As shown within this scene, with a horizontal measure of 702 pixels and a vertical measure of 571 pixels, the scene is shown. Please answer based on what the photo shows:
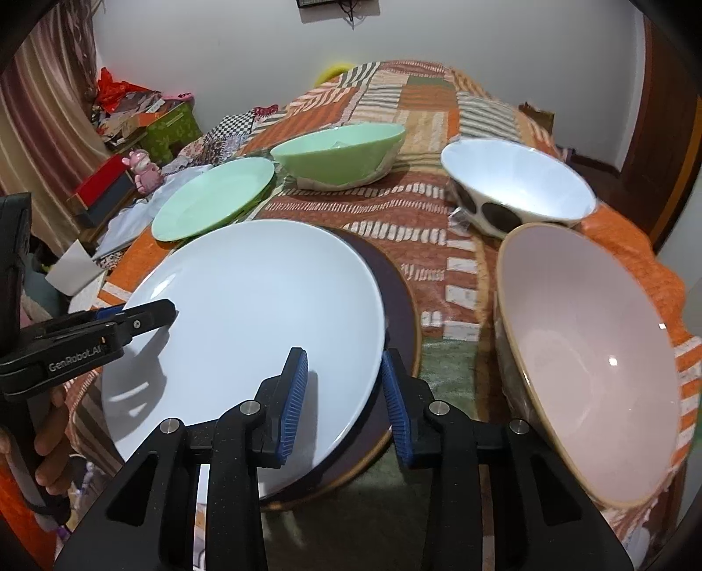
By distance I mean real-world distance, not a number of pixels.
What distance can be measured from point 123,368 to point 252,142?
0.448m

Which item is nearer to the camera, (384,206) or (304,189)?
(384,206)

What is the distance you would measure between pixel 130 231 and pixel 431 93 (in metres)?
0.850

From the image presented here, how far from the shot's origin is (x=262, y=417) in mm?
73

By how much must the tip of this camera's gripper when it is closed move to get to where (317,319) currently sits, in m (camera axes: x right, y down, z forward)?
(-0.014, -0.022, 0.011)

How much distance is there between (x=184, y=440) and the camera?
6.1 centimetres

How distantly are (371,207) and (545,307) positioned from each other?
163 millimetres

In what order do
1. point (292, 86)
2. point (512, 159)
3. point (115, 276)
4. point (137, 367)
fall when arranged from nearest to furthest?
point (137, 367) < point (512, 159) < point (115, 276) < point (292, 86)

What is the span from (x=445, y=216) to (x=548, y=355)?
13.7 cm

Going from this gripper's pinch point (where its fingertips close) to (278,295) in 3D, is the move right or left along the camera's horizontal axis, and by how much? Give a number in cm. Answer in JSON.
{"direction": "left", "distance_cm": 3.9}

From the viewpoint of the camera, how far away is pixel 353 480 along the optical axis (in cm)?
10.0

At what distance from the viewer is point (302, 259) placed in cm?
16.0

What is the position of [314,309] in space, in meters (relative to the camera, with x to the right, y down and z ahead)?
(-0.015, 0.010, 0.144)

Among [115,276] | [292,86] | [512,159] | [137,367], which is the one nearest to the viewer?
[137,367]

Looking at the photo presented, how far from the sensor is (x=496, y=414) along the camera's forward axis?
108mm

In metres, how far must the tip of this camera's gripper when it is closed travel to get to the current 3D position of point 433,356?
0.046

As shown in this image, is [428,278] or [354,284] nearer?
[354,284]

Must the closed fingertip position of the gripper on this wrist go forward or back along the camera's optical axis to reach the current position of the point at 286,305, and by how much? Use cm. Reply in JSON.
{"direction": "forward", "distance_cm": 2.3}

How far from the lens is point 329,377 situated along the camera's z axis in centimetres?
12.0

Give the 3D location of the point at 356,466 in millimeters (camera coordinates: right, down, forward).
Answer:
(5, 71, 94)

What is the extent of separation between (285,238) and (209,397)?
108 millimetres

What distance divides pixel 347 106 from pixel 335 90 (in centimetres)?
12.7

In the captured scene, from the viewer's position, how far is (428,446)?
0.210 feet

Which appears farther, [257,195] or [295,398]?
[257,195]

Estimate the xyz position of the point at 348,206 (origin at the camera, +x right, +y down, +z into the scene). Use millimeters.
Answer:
(4, -77, 238)

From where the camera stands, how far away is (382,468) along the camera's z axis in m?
0.101

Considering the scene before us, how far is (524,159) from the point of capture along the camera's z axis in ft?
0.697
